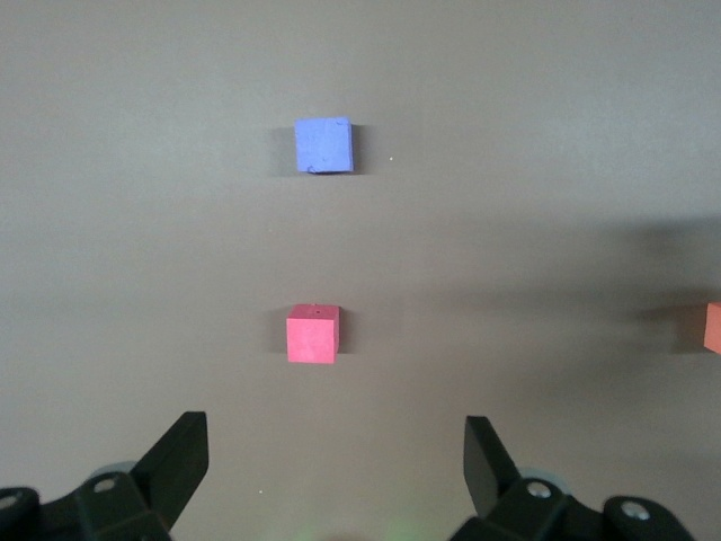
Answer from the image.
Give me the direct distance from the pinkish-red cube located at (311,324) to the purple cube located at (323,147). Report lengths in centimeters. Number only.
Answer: 21.3
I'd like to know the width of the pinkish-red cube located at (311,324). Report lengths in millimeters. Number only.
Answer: 65
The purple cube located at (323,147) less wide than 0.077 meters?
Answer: Yep.
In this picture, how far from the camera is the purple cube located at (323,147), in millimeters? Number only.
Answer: 494
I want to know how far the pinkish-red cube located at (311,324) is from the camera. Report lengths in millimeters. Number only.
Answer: 544
